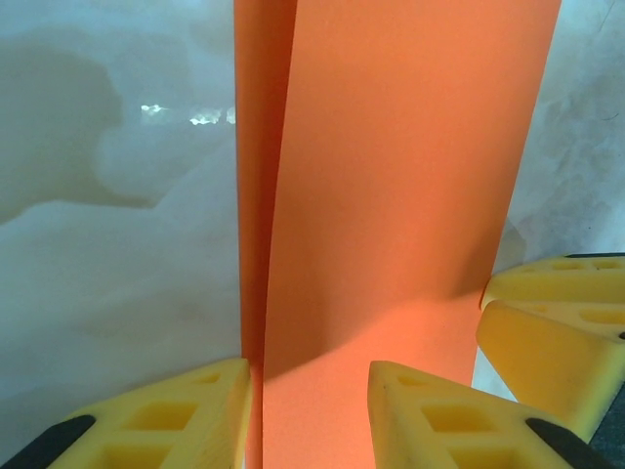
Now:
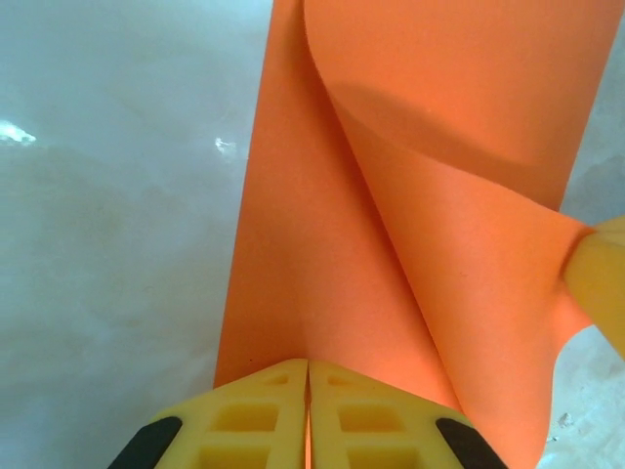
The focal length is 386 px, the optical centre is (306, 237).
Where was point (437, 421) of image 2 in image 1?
on the gripper
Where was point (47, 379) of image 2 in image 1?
out of view
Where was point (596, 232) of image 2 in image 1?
moved
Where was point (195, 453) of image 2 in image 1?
on the gripper
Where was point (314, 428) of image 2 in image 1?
on the gripper
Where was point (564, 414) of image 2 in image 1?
hidden
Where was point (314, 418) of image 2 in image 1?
on the gripper
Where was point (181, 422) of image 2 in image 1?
on the gripper
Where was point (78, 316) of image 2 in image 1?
out of view
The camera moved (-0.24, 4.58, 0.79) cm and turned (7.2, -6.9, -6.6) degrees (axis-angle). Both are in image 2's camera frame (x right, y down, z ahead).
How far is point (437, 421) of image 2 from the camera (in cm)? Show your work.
Match in image 1: it moves with the camera, so can't triangulate
Depth by eye ≈ 6.3 cm
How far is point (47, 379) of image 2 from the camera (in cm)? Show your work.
Match in image 1: out of view, so can't triangulate
Depth by eye ≈ 7.1 cm
